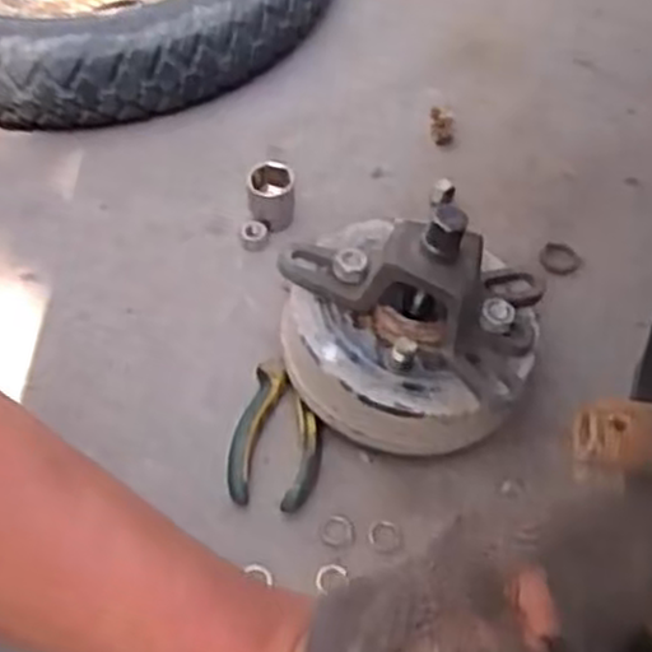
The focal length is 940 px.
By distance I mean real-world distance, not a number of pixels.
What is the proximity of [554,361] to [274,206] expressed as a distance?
0.794 feet

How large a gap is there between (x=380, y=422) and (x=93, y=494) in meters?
0.29

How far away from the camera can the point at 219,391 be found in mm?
669

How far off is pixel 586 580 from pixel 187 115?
670mm

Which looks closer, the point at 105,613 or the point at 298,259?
the point at 105,613

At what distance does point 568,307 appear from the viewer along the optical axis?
2.368 feet

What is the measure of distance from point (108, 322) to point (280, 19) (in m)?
0.33

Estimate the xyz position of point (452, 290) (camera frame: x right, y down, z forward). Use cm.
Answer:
(7.7, -2.1, 58.0)

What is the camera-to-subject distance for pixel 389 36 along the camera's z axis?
0.91 meters

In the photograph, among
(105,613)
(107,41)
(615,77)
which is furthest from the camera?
(615,77)

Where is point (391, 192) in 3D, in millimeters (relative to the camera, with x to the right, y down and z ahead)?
(54, -111, 790)

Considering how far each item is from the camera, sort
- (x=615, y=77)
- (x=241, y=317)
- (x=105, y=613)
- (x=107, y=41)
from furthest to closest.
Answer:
(x=615, y=77) → (x=107, y=41) → (x=241, y=317) → (x=105, y=613)

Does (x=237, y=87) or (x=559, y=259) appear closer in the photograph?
(x=559, y=259)

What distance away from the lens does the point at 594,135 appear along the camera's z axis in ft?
2.78

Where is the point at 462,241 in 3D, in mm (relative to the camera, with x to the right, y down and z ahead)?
(86, -54, 601)

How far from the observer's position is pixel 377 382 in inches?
23.36

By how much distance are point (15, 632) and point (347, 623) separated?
12.4 centimetres

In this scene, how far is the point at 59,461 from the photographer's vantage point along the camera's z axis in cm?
34.0

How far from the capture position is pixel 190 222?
764mm

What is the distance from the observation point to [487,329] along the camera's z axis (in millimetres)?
621

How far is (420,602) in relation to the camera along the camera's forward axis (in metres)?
0.26

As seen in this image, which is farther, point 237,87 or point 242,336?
point 237,87

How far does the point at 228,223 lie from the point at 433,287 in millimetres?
236
